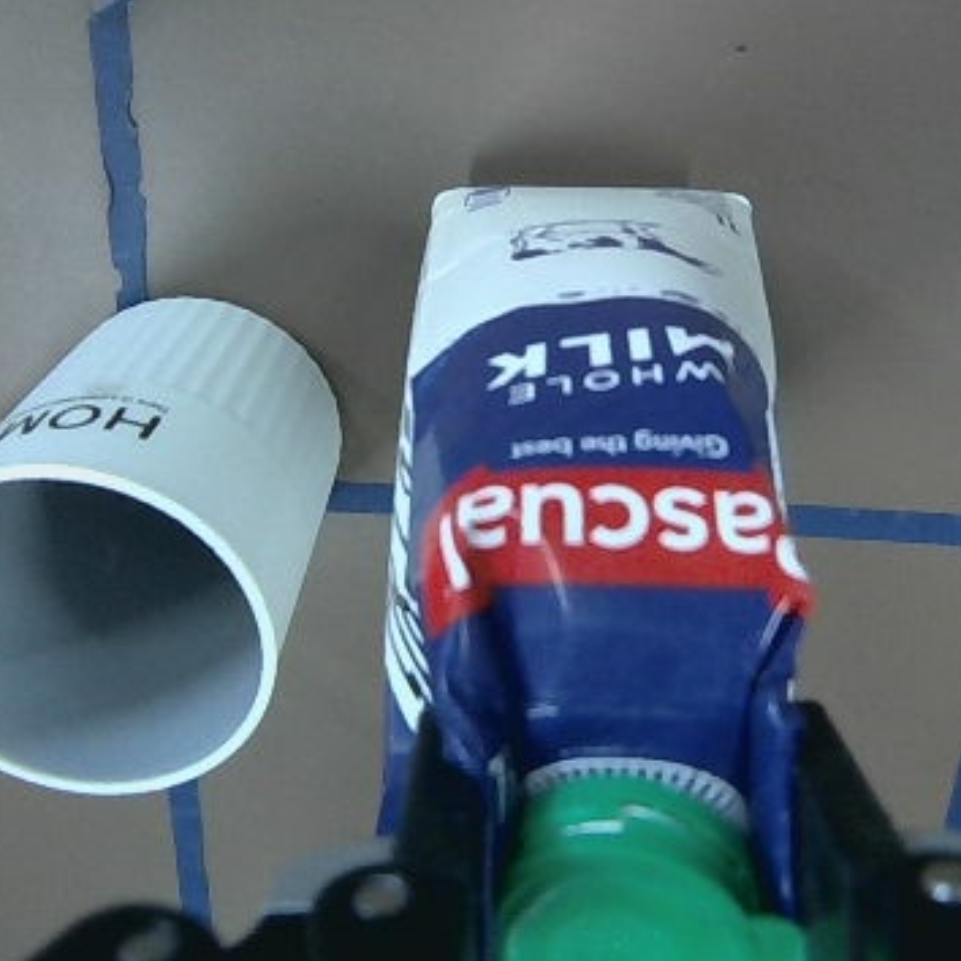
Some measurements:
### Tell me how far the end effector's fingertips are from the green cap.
About 26 millimeters.

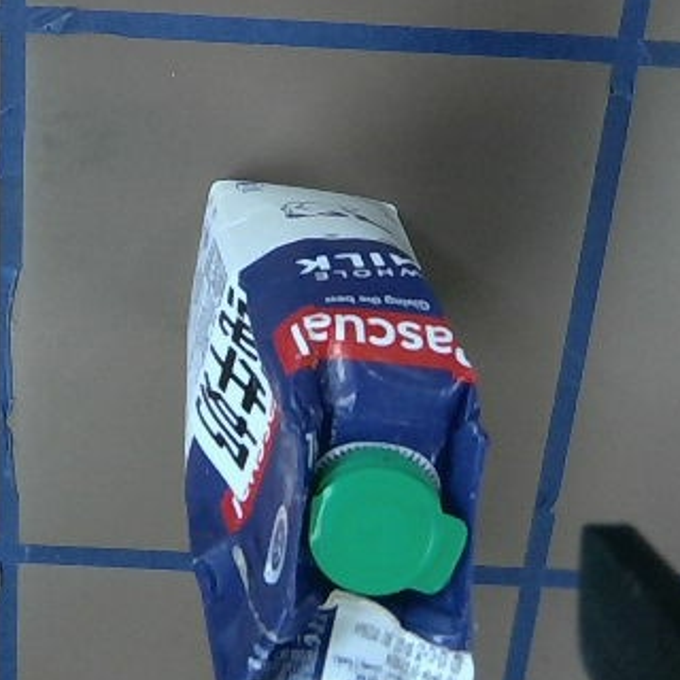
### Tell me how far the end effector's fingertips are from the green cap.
About 67 millimeters.

